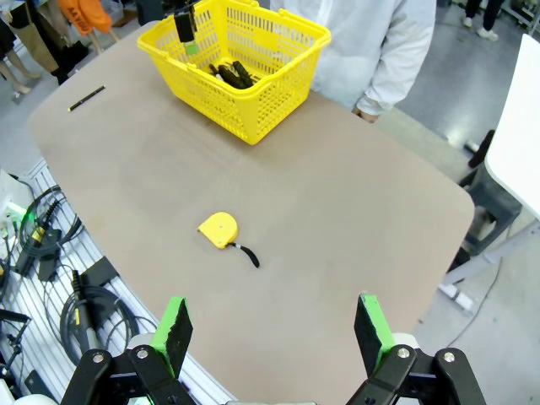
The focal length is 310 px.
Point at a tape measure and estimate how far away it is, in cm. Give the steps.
Location: (218, 230)
Edges: (209, 217), (259, 263)
Apparent size = sqrt((259 - 209)^2 + (263 - 217)^2) = 68 px
Actual size: about 12.2 cm
Depth = focal length * actual size / apparent size = 310 * 12.2 / 68 = 55.6 cm
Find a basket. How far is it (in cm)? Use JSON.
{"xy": [254, 51], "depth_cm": 68.4}
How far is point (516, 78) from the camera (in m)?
0.77
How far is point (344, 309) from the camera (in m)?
0.49
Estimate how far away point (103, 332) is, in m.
0.61
